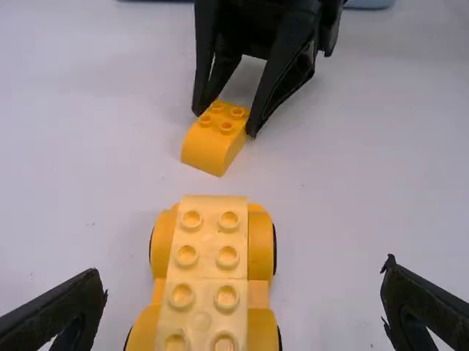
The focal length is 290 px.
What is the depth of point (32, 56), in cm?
29.0
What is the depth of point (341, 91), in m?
0.254
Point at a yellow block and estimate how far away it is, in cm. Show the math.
Location: (214, 140)
Edges: (191, 125), (242, 146)
Apparent size = √((242 - 191)² + (146 - 125)²) = 55 px
Physical size ≈ 3.7 cm
Distance from the camera = focal length · physical size / apparent size = 290 · 3.7 / 55 = 19.5 cm
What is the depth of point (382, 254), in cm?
15.9
